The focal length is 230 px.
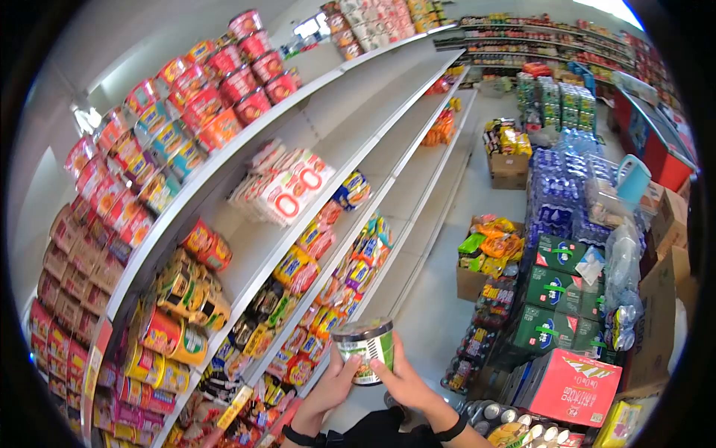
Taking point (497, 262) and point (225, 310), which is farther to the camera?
point (497, 262)

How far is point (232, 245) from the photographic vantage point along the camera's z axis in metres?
0.953

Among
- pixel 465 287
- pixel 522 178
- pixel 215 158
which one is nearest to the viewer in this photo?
pixel 215 158

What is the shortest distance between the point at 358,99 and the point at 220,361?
5.702 feet

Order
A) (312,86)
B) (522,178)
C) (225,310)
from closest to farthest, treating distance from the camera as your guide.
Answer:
(225,310), (312,86), (522,178)

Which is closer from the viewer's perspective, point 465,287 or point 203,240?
point 203,240

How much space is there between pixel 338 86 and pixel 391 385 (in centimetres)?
157.9

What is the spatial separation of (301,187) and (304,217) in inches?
4.24

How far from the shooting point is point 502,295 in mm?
894

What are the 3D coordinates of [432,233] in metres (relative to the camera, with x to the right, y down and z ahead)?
(0.631, 0.044, 1.816)

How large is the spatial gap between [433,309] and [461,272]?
42.8 cm

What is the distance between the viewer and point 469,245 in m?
1.163

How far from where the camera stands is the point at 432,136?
70.26 inches

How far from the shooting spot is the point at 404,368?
0.344 metres

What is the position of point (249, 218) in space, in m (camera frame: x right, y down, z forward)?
(-0.467, -0.043, 0.936)

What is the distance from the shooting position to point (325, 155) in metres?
1.261

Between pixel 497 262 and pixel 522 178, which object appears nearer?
pixel 497 262

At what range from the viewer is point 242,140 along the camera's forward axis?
1.862 ft

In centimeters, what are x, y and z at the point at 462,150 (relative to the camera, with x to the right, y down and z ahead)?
(120.1, -87.6, 229.0)

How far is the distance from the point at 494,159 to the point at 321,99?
5.149ft

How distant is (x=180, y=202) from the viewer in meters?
0.491

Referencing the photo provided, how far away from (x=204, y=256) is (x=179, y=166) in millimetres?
356

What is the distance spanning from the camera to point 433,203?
1996mm
